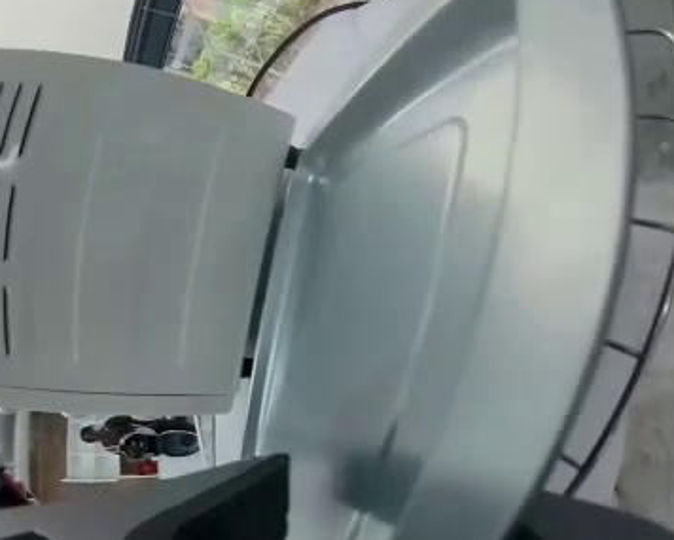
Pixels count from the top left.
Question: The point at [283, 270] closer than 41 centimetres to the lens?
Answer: yes

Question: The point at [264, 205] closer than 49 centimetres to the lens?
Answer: yes

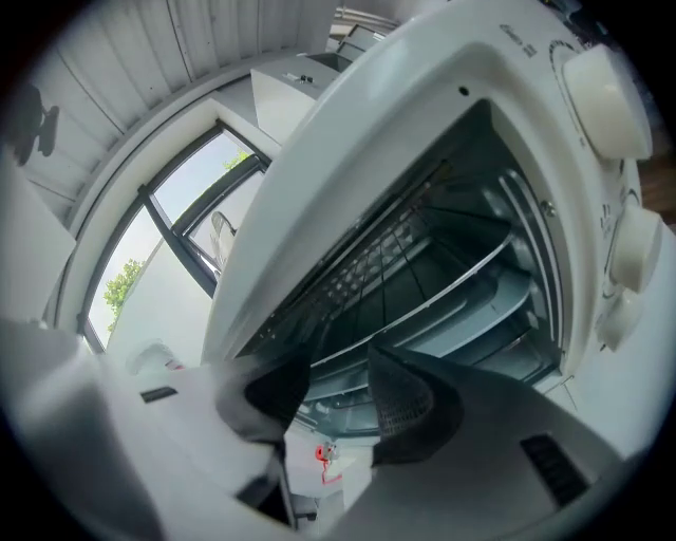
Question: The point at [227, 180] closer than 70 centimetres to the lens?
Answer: no

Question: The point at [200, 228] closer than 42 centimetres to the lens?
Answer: no

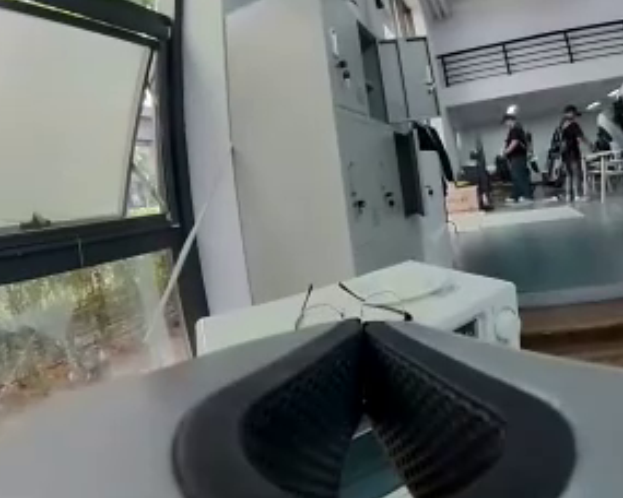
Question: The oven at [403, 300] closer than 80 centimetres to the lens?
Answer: yes

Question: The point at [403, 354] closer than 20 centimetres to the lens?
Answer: yes

